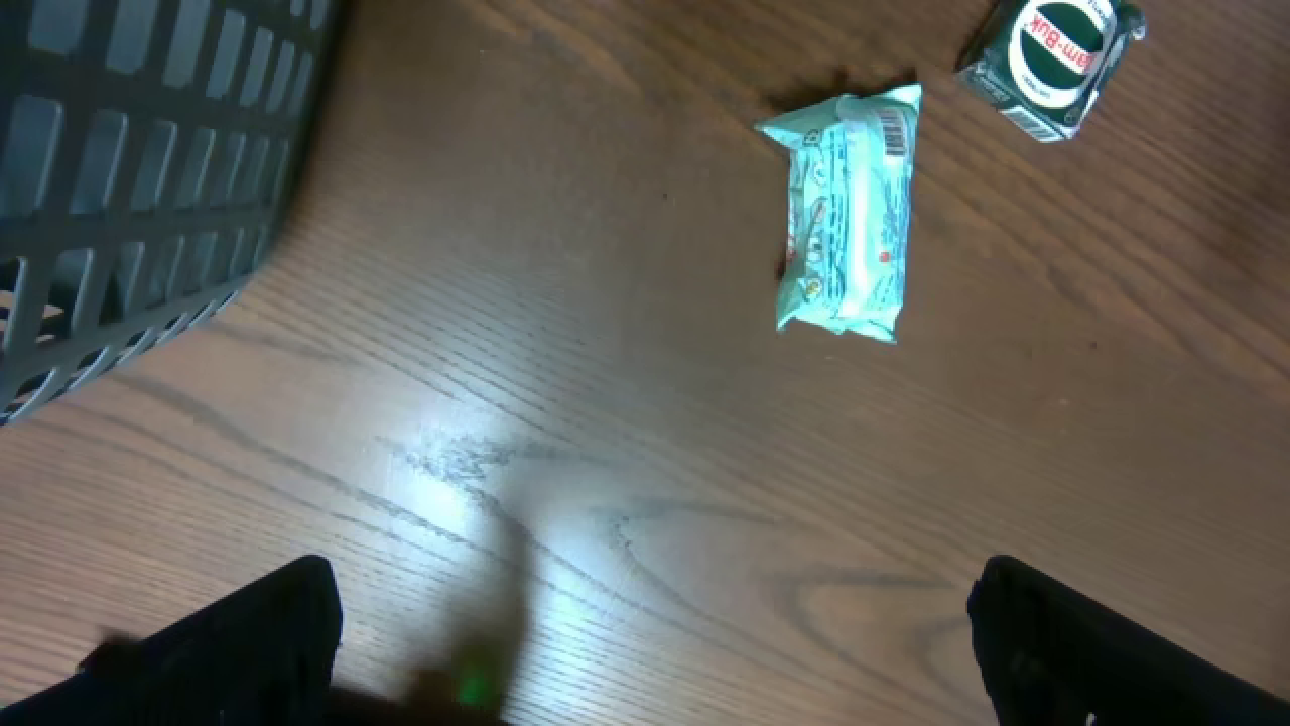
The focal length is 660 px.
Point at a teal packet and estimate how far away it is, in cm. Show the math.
Pixel: (849, 138)
Edges: (819, 323), (840, 96)
Size in the image = √((840 - 819)² + (323 - 96)²) = 228 px
Actual size ≈ 10.6 cm
Depth = focal length · actual size / size in the image = 660 · 10.6 / 228 = 30.7 cm
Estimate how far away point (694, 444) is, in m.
0.36
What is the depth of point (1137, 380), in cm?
37.6
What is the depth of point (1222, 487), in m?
0.40
